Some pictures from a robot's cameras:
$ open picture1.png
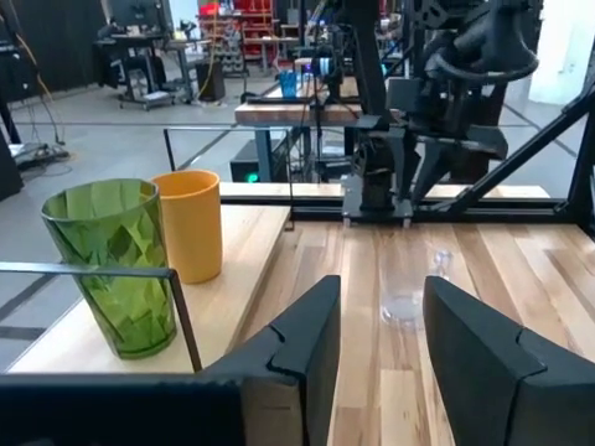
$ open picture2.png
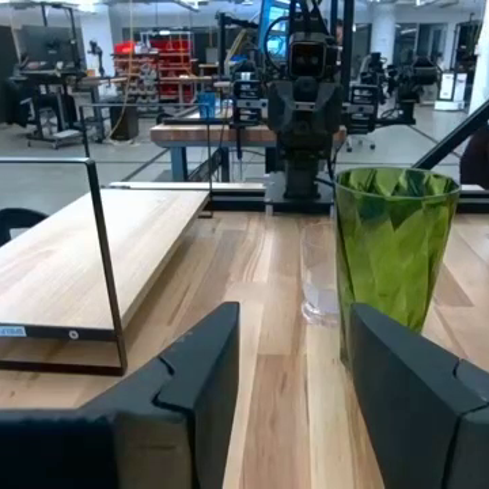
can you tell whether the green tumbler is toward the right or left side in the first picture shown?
left
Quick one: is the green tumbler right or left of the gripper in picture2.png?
right
